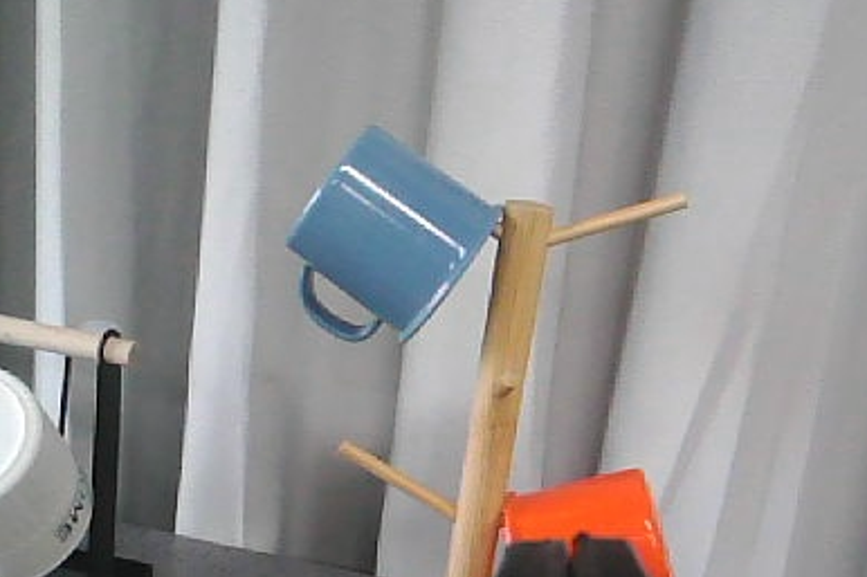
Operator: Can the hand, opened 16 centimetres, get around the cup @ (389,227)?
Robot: yep
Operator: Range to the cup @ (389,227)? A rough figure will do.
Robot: ~45 centimetres
